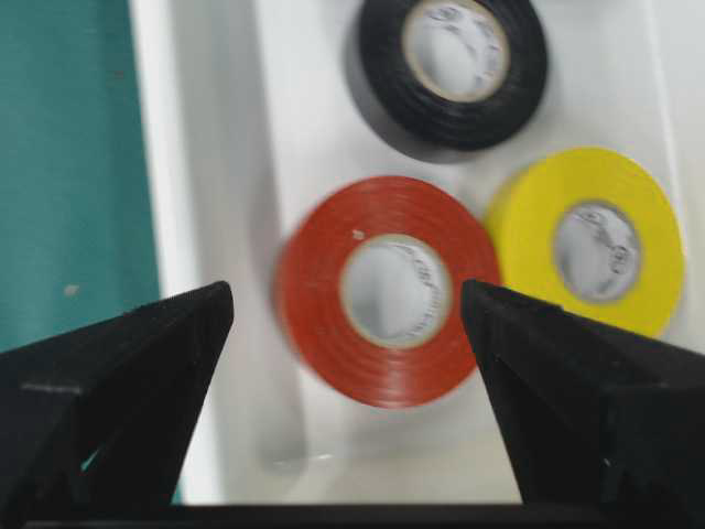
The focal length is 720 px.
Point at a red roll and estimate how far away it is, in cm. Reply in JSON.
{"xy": [384, 290], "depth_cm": 24.3}
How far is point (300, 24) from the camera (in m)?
0.247
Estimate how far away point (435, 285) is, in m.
0.234
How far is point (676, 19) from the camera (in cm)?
28.1
